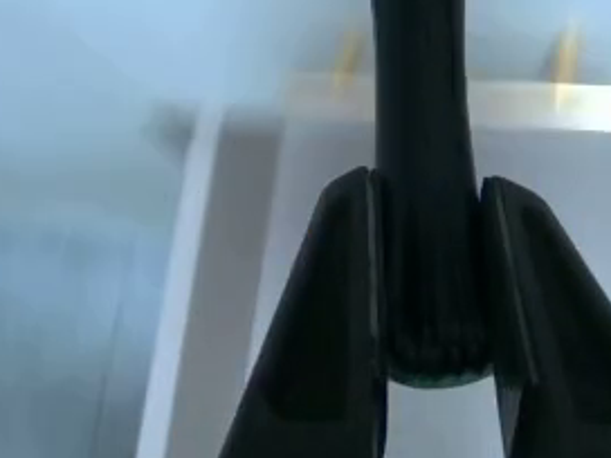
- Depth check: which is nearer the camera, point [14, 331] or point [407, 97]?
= point [407, 97]
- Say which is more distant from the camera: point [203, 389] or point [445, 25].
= point [203, 389]
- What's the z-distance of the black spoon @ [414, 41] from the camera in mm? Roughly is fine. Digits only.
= 143
